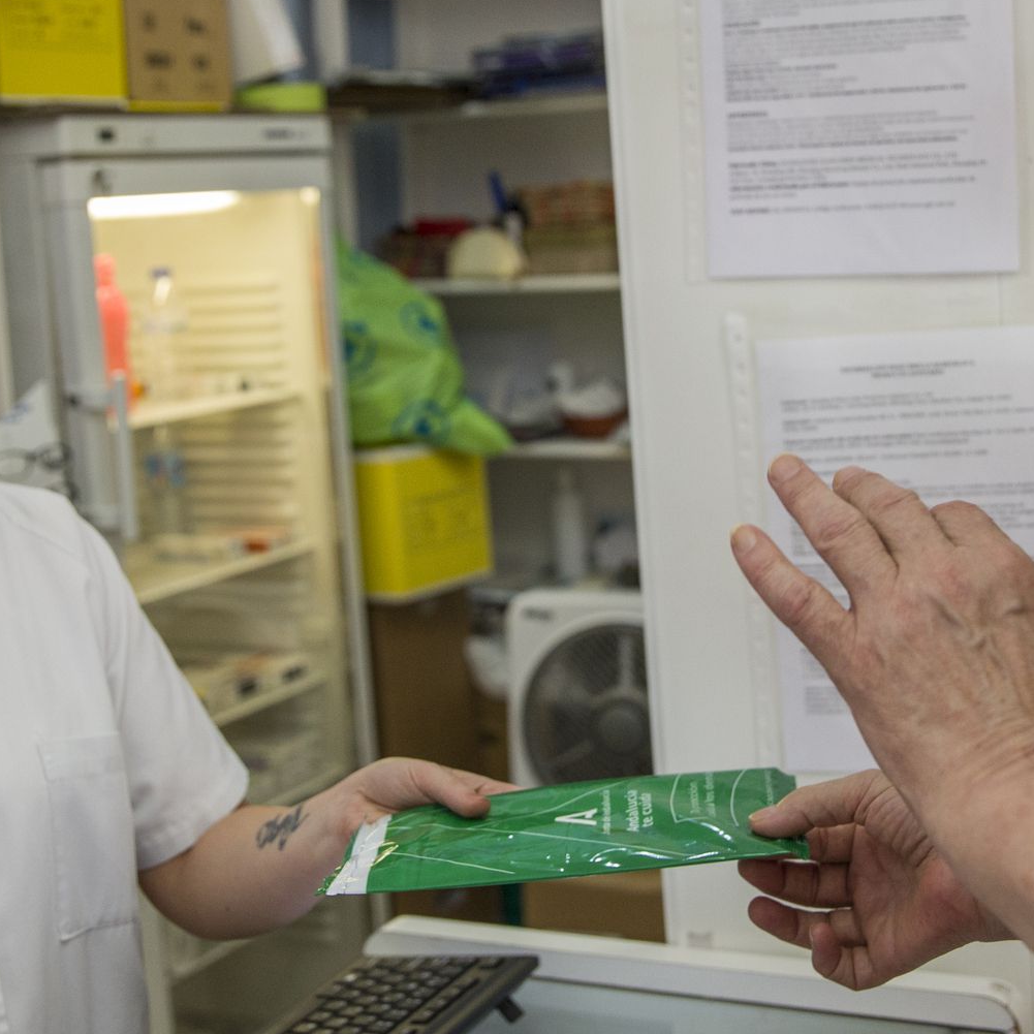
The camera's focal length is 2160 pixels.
Longest side of the green packet with logo — how long in inches? A rough figure will do.
8 in.
